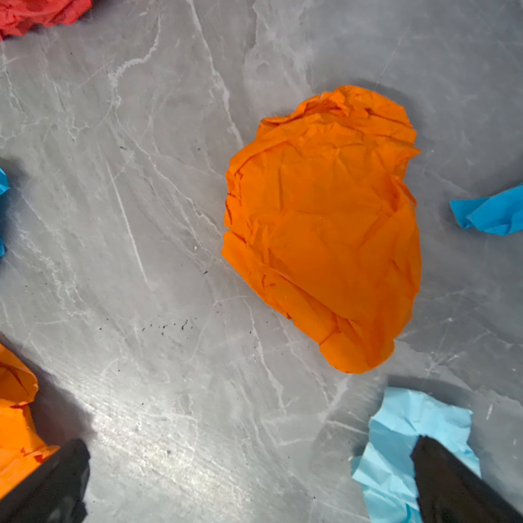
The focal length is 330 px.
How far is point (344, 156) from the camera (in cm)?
14.7
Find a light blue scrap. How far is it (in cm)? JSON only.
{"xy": [410, 416], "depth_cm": 15.9}
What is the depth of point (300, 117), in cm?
15.8
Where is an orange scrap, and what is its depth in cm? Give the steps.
Pixel: (322, 237)
Edges: (229, 229), (418, 229)
Span in pixels = 418 - 229 = 189 px
True span ≈ 8.1 cm
Depth = focal length · true span / span in pixels = 330 · 8.1 / 189 = 14.1 cm
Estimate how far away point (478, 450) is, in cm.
16.3
